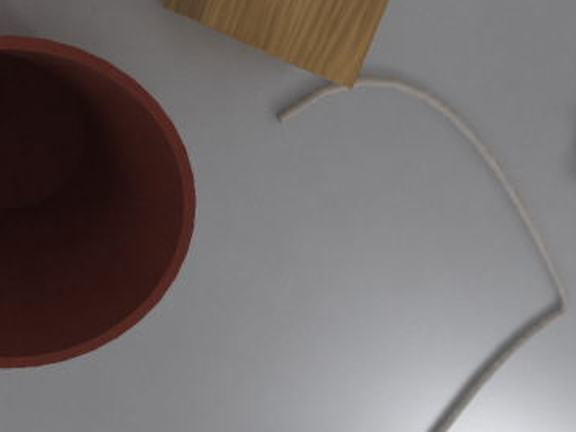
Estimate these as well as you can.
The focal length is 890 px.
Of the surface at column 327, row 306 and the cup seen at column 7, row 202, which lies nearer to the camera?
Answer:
The cup seen at column 7, row 202
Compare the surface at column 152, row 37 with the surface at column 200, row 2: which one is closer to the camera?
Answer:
The surface at column 200, row 2
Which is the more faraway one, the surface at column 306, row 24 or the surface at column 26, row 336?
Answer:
The surface at column 306, row 24
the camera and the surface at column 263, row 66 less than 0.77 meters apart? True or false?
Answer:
True
